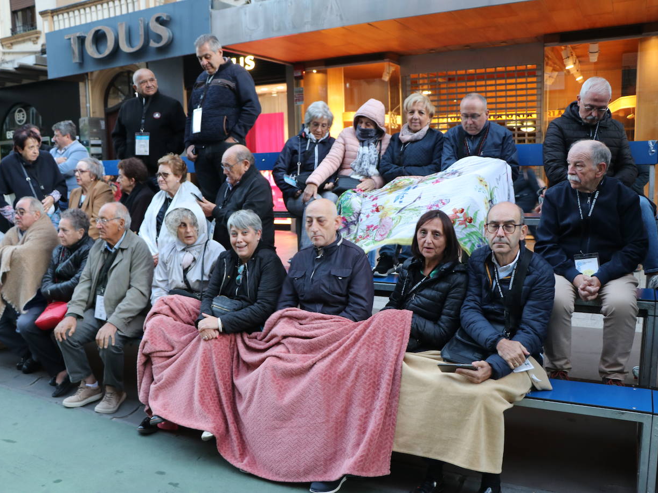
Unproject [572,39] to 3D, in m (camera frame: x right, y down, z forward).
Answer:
(3.37, -2.87, 8.43)

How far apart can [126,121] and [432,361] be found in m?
4.06

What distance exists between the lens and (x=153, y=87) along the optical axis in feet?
18.2

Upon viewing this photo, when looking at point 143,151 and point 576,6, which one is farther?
point 576,6

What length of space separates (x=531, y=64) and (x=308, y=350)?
7.24m

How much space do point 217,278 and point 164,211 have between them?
1.25m

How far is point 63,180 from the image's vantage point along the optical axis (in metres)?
5.94

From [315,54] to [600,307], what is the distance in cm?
737

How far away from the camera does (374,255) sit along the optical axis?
4.35 m

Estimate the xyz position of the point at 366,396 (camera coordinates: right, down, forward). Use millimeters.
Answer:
(179, 716, 2863)

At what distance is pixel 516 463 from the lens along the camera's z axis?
10.3ft

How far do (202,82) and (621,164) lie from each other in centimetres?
333

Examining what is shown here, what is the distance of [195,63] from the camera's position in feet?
36.0

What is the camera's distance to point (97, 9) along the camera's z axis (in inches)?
494

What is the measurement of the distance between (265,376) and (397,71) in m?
7.75

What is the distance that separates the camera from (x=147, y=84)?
5.47 metres

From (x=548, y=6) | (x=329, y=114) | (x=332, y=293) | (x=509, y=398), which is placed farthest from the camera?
(x=548, y=6)

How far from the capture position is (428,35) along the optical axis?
8492mm

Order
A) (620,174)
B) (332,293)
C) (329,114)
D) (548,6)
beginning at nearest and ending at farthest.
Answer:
(332,293), (620,174), (329,114), (548,6)

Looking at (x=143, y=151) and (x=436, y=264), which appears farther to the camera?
(x=143, y=151)

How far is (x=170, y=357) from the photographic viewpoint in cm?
356

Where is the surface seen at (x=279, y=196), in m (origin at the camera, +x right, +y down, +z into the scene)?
(-0.86, -0.88, 10.46)
